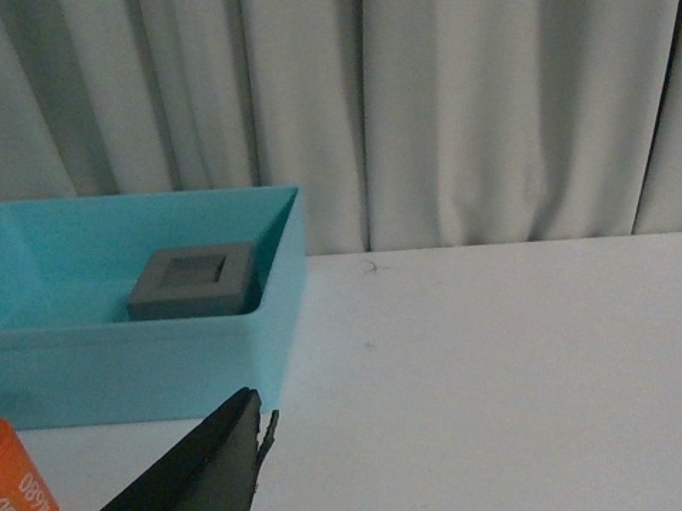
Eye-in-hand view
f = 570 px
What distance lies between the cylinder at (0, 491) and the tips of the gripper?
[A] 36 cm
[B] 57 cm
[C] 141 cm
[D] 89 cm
A
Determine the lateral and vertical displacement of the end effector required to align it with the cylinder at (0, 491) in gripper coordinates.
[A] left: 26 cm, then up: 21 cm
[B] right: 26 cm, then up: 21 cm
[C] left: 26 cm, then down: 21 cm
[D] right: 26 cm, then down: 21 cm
C
